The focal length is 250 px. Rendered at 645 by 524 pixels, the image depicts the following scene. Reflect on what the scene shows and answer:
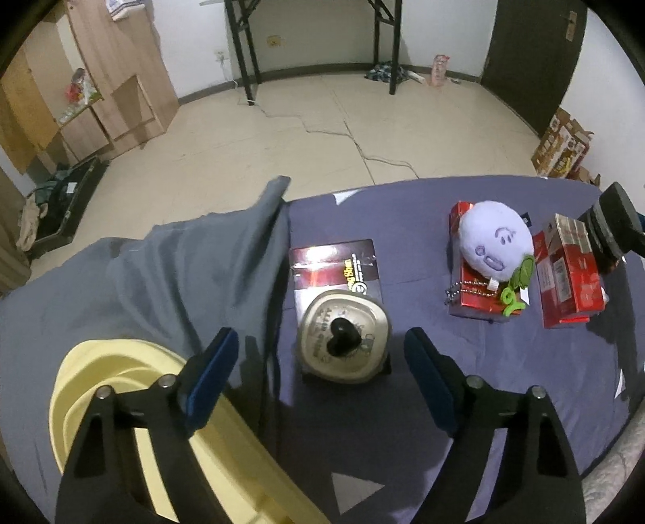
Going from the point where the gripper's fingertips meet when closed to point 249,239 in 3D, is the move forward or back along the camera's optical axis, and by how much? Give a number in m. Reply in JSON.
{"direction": "forward", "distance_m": 0.032}

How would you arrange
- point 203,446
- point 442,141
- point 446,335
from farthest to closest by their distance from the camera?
point 442,141
point 446,335
point 203,446

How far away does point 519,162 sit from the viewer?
99.0 cm

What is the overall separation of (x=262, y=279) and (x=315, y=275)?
34mm

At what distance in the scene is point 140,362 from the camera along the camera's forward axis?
12.0cm

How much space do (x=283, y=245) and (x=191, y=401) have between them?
0.409ft

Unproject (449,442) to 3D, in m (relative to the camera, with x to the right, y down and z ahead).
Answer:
(0.092, 0.128, 0.121)

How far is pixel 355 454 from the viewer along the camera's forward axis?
0.125 meters

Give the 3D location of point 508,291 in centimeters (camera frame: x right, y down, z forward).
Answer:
(12.9, 1.9, 13.1)

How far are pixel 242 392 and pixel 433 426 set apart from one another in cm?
13.2

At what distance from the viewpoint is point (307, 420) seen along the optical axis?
13.8cm

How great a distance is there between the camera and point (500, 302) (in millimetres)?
139

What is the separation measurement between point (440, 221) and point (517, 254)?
8.1cm

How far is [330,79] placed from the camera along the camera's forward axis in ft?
4.525

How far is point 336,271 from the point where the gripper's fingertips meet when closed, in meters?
0.040

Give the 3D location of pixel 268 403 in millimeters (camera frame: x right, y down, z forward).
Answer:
(-34, 90, 137)

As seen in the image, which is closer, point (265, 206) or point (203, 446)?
point (203, 446)

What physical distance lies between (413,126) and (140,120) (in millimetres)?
1615

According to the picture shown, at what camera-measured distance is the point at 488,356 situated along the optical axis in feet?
0.474

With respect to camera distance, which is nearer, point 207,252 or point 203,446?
point 203,446

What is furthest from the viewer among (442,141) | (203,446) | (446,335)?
(442,141)

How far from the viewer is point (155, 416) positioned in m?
0.051

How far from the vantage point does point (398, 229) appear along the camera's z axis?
192 millimetres

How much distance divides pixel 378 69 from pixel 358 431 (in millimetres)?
2007

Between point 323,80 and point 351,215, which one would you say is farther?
point 323,80

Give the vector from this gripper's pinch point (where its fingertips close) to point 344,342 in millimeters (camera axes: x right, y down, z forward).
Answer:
(11, 1, -24)

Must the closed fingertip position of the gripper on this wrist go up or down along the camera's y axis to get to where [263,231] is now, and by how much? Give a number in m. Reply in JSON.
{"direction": "up", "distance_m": 0.058}
